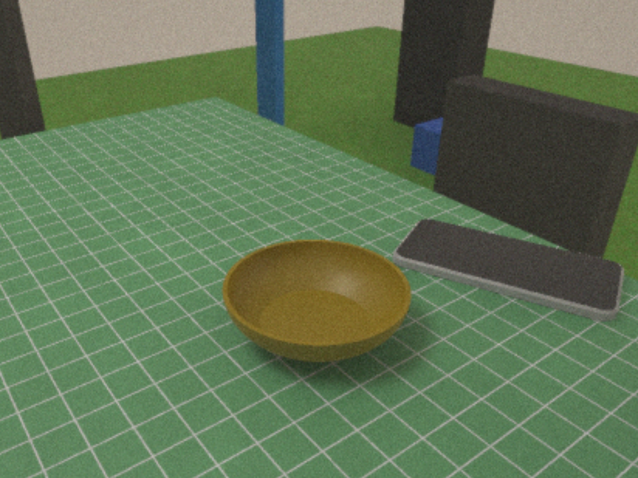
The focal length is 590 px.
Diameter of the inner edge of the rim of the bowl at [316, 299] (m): 0.103
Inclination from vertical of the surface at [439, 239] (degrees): 90
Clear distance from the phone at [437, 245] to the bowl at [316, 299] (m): 0.041
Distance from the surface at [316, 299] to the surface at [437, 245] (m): 0.108
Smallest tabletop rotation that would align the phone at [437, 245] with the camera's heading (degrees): 64
